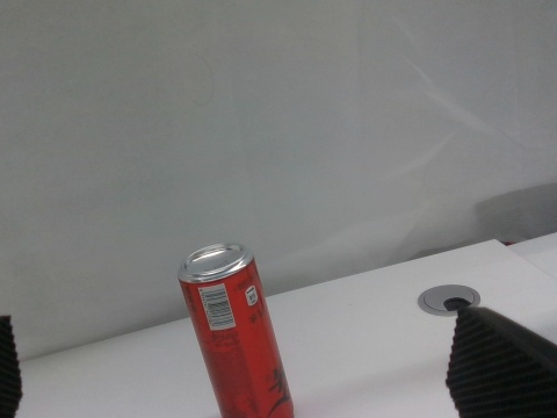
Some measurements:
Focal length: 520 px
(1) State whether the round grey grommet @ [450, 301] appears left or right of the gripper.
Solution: right
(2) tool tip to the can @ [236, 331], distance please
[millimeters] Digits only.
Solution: 231
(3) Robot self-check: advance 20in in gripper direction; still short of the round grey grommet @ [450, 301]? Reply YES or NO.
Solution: NO
